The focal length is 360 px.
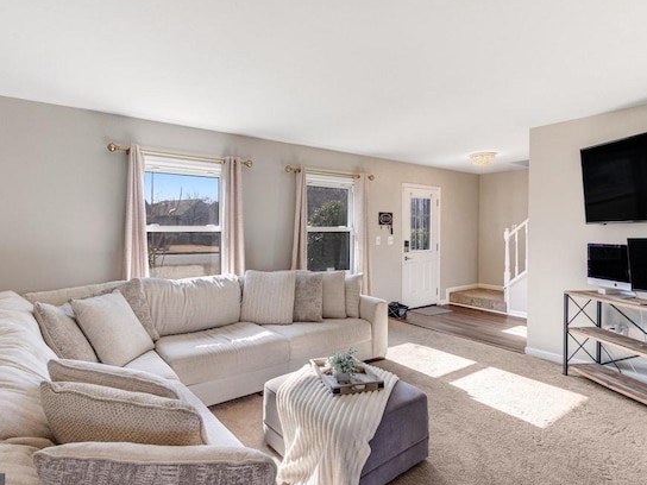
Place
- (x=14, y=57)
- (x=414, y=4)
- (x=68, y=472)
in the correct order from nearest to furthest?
(x=68, y=472)
(x=414, y=4)
(x=14, y=57)

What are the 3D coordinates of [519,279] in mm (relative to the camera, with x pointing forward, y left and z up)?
(5528, -2927, -567)

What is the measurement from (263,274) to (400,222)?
2.94 metres

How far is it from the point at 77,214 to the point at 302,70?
2340mm

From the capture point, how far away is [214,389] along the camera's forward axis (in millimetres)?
2609

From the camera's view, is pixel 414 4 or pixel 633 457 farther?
pixel 633 457

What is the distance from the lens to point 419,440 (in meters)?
2.00

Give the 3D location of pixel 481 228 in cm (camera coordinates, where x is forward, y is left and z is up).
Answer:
(700, -300, 26)

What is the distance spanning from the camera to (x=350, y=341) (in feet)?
11.1

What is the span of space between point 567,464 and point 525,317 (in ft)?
12.0

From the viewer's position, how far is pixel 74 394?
0.95 meters

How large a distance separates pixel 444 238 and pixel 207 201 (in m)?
4.27

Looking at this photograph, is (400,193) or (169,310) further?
(400,193)

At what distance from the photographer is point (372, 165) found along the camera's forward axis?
5.34 metres

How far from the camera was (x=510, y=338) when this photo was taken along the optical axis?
14.6 feet

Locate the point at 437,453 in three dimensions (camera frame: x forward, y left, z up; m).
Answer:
(2.15, -0.67, -1.26)

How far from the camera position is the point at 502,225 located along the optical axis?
6664mm

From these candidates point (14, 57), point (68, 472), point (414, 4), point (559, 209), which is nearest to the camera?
point (68, 472)

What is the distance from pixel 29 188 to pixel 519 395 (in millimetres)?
4360

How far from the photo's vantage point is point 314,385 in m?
2.06

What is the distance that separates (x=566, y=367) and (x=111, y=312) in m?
3.88

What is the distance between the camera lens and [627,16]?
1.88 meters
